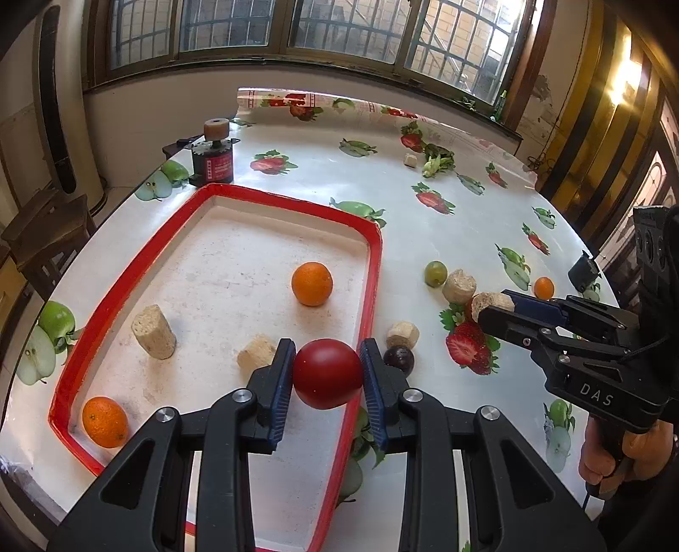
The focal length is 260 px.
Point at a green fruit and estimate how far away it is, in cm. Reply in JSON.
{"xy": [435, 271], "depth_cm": 25.4}
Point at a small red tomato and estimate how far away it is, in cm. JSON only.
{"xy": [326, 368], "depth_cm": 10.2}
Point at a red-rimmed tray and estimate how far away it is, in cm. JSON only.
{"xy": [166, 238], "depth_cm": 22.0}
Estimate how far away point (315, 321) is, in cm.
21.5
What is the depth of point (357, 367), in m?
0.11
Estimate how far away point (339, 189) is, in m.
0.36
